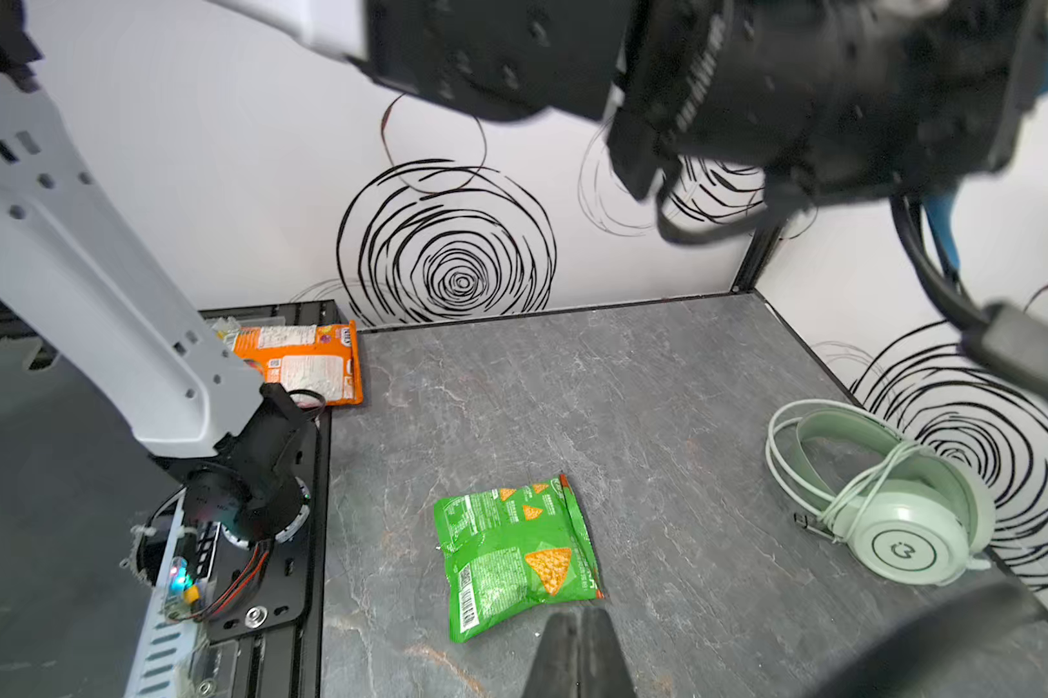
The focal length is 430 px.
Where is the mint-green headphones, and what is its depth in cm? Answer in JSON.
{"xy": [913, 513], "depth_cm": 41.1}
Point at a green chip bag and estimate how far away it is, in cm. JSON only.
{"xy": [513, 535], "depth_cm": 39.9}
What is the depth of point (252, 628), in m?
0.351
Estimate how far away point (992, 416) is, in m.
0.533
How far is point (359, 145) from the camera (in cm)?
51.1
